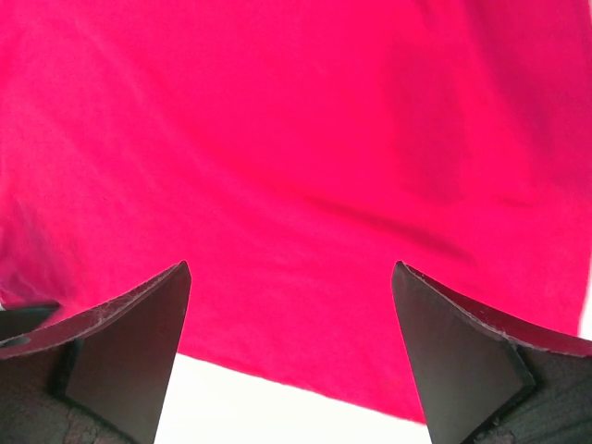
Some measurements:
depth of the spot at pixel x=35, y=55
I'd say 0.372 m.
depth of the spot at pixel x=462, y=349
I'd say 0.088 m.
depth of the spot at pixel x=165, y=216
I'd say 0.344 m.
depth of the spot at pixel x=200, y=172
I'd say 0.318 m.
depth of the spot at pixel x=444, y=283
I'd say 0.256 m.
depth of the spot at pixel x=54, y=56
I'd say 0.362 m.
